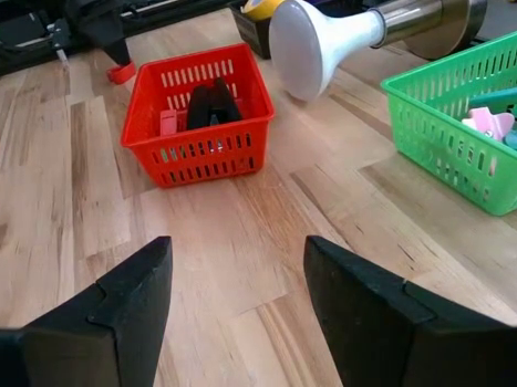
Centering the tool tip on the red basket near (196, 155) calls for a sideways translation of 2 cm left.
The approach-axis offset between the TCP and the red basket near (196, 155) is 18 cm.
